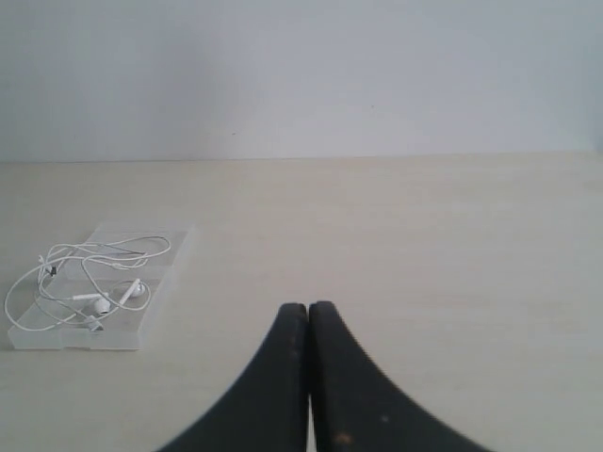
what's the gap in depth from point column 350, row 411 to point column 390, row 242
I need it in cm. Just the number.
43.2
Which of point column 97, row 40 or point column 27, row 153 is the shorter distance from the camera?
point column 97, row 40
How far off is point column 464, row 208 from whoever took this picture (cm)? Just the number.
56.2
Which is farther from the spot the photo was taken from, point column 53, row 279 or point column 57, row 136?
point column 57, row 136
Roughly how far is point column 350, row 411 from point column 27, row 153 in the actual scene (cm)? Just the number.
78.3
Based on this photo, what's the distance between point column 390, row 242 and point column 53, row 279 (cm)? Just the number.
34.5
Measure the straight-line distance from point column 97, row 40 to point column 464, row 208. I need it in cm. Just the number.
52.2
